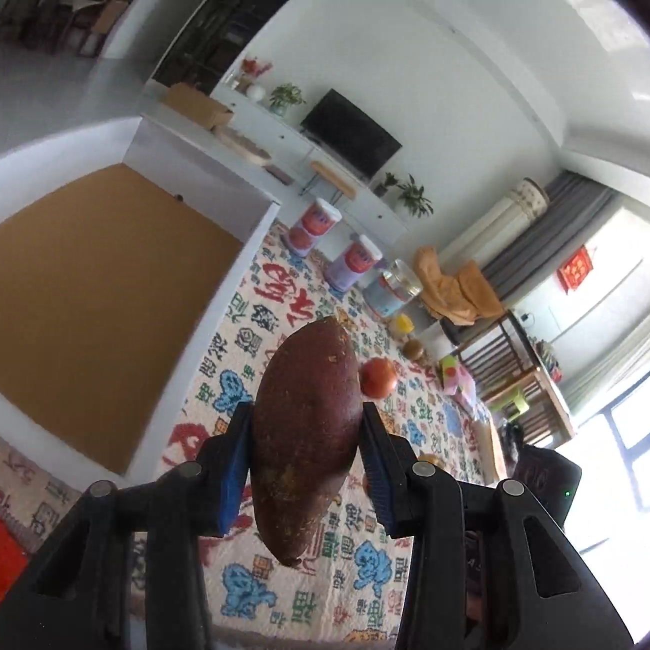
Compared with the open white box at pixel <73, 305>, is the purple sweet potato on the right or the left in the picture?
right
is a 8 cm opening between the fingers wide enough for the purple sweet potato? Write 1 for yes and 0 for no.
1
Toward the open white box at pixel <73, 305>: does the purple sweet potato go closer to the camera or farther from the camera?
farther
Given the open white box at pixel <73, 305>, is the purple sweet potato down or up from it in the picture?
down
